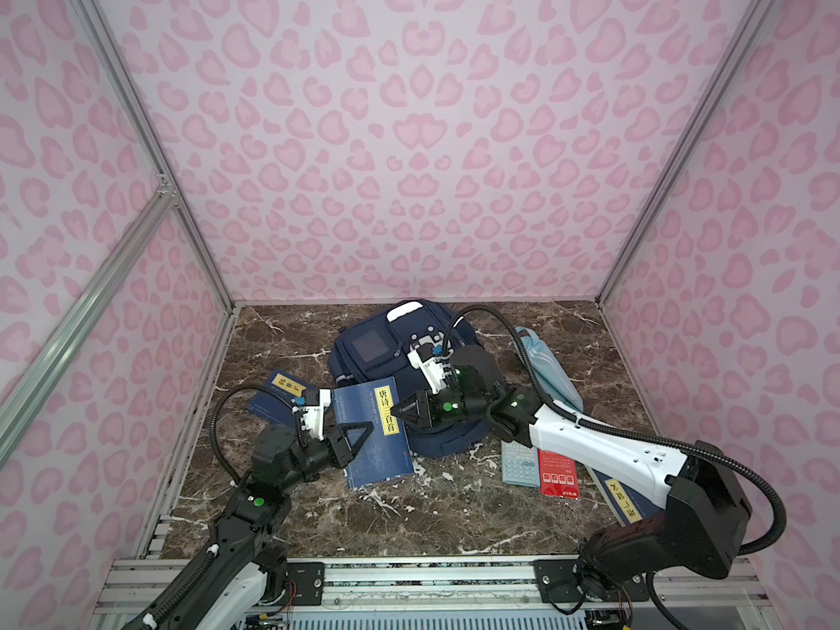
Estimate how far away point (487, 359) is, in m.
0.60
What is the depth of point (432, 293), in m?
1.25
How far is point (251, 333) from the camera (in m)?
1.16
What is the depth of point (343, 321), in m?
1.19
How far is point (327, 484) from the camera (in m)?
0.88
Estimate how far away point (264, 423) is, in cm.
96.9
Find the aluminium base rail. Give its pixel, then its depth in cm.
(504, 581), 76.4 cm
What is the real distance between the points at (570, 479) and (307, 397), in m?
0.60
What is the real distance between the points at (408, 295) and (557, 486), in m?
0.69
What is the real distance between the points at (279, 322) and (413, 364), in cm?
61.5
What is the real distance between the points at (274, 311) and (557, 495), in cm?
91.8
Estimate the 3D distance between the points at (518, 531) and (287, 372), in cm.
67.9
